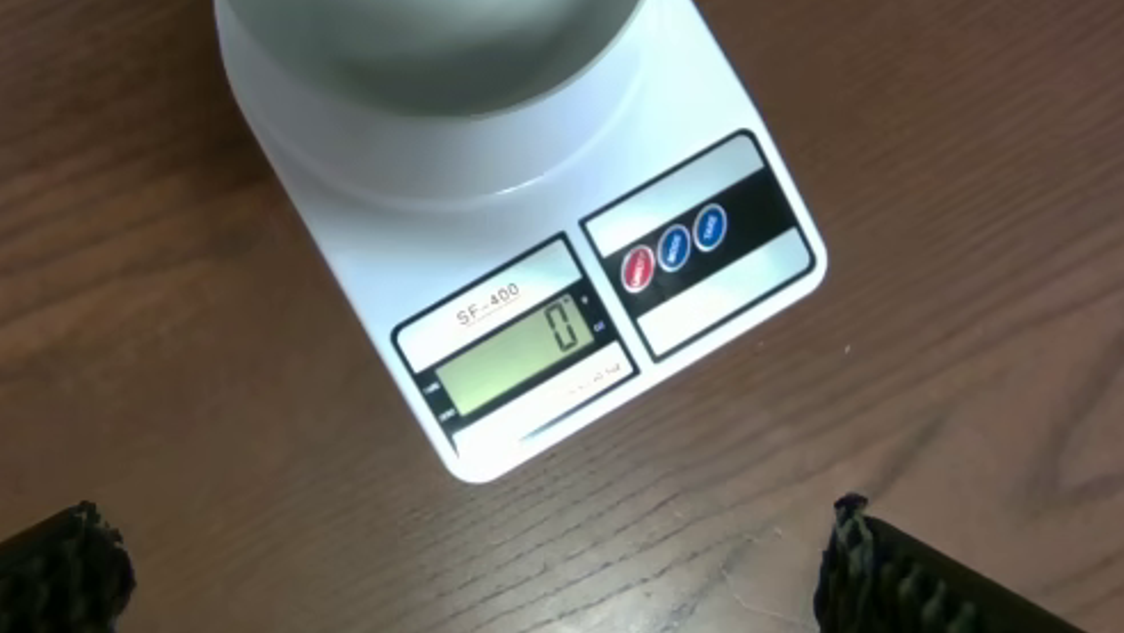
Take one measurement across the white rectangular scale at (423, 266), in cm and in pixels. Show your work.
Actual size ≈ 15.1 cm
Edges: (345, 289), (731, 72)
Size in pixels = √((731 - 345)² + (289 - 72)²) = 443 px
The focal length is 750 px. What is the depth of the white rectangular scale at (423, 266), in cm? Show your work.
Depth = focal length × actual size / size in pixels = 750 × 15.1 / 443 = 25.6 cm
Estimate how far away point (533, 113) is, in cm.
22.0
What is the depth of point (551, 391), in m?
0.252
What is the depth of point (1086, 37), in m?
0.282
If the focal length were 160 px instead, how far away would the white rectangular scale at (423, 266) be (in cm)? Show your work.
Depth = focal length × actual size / size in pixels = 160 × 15.1 / 443 = 5.5 cm
